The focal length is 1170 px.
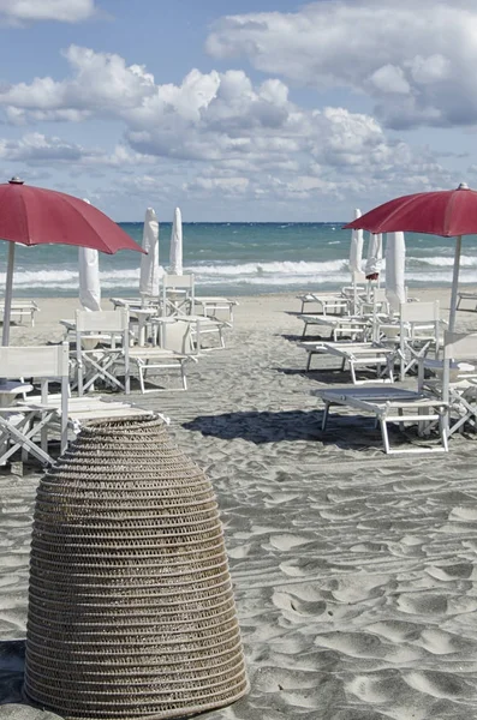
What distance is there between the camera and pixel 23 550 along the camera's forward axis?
563 cm

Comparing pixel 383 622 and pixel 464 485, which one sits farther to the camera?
pixel 464 485

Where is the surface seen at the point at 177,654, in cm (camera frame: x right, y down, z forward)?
(-19, 91, 358)

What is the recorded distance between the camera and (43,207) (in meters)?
7.58

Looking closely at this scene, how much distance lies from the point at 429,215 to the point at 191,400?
300 centimetres

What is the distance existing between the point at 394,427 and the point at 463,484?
78.7 inches

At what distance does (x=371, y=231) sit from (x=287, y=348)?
247 inches

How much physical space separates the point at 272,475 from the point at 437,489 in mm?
1035

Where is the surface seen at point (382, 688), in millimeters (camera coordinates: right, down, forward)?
(485, 1105, 3922)

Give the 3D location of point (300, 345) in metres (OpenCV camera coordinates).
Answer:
(0.63, -0.15, 11.78)

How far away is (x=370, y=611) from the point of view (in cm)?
478

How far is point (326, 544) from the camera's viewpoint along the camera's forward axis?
5785 mm

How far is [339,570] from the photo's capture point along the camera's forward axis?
5348mm

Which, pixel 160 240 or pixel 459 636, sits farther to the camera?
pixel 160 240

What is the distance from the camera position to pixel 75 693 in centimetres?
360

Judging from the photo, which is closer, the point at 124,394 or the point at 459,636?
the point at 459,636

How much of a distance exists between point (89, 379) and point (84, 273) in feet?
7.93

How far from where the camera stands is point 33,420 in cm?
830

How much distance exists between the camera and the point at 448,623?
182 inches

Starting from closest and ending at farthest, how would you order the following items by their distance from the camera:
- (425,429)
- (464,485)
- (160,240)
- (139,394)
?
(464,485), (425,429), (139,394), (160,240)

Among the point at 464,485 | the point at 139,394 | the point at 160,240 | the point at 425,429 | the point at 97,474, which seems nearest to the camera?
the point at 97,474

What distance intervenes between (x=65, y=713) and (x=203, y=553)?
65 cm

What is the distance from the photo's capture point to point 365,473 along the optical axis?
7418 millimetres
